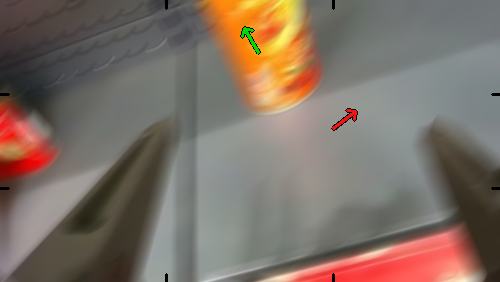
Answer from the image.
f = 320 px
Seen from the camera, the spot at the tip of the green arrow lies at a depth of 23.8 centimeters.
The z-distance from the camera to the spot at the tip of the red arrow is 26.1 centimeters.
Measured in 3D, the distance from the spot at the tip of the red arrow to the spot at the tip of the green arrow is 11.0 centimeters.
